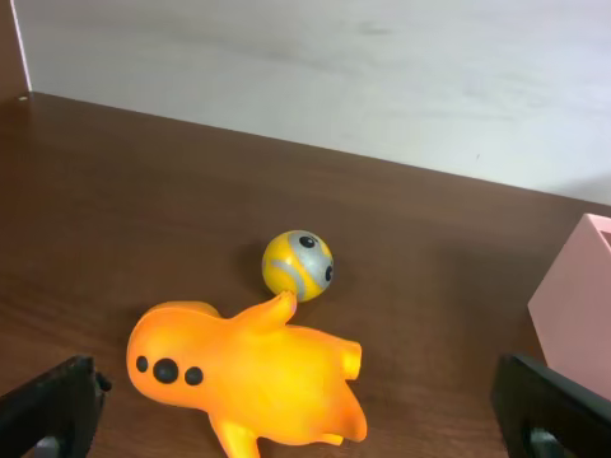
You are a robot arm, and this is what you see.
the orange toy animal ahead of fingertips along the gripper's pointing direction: 90 mm
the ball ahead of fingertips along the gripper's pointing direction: 195 mm
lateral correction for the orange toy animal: Left by 28 mm
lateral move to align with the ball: Left by 3 mm
